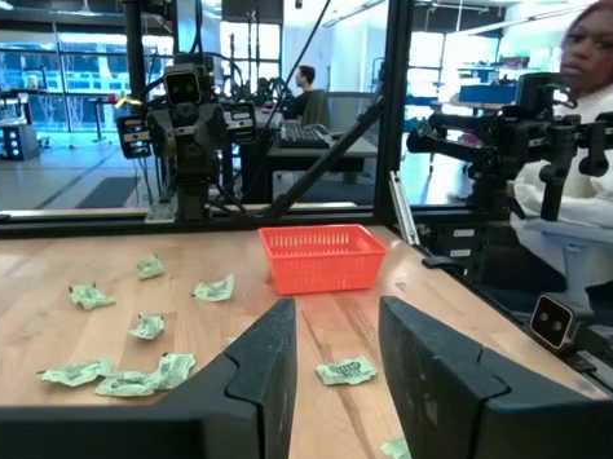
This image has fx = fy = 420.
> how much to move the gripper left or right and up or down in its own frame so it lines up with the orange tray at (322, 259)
Right 21mm; down 146mm.
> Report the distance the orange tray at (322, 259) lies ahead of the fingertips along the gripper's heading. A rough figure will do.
378mm.
